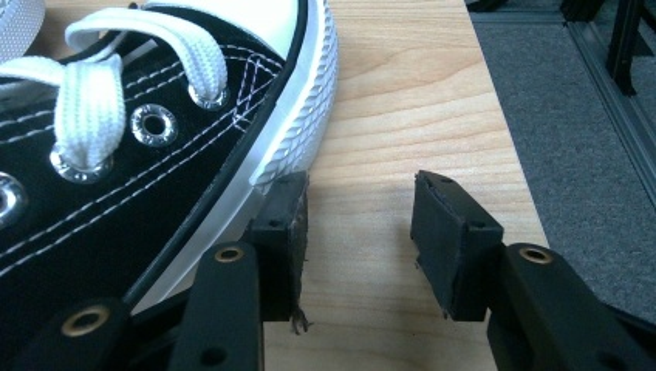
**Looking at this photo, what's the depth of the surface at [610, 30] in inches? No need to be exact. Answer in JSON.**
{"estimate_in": 43}

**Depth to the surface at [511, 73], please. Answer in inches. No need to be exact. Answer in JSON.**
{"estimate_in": 39}

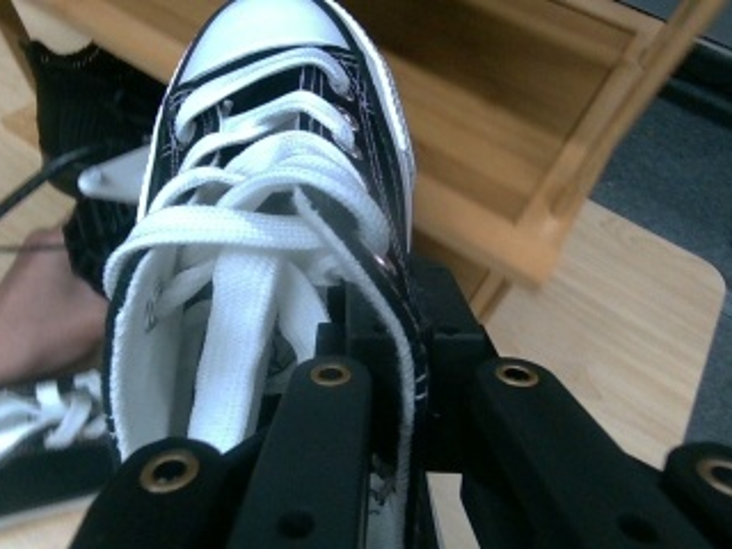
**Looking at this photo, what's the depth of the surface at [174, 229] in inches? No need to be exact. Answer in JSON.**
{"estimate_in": 3}

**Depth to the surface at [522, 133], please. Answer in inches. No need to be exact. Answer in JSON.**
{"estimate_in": 10}

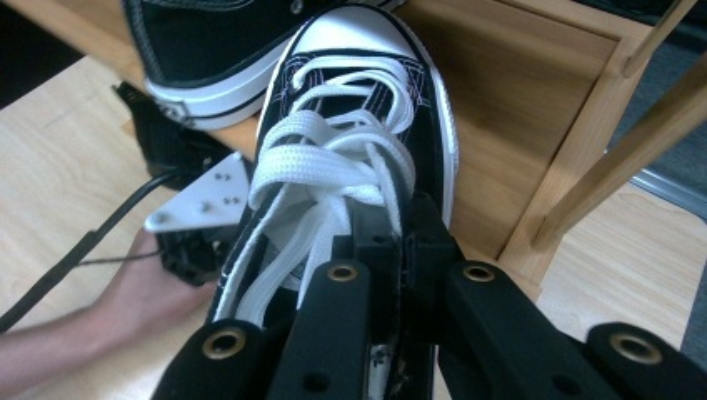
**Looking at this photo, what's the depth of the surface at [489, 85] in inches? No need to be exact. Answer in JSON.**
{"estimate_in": 9}

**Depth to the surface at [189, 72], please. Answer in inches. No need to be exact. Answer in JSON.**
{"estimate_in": 7}

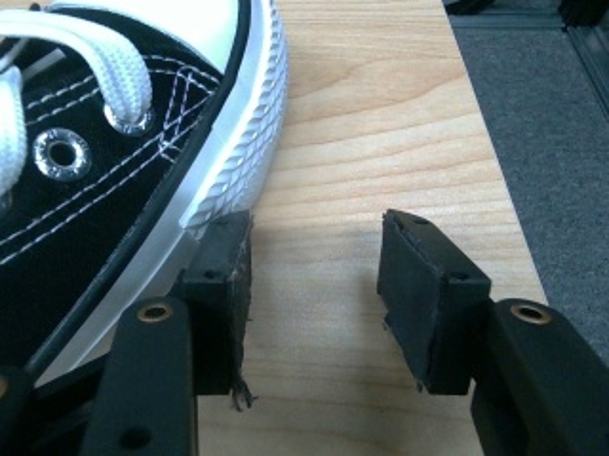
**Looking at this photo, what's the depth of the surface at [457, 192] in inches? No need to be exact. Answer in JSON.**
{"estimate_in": 5}

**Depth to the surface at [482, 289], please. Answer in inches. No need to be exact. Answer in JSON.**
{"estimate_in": 3}

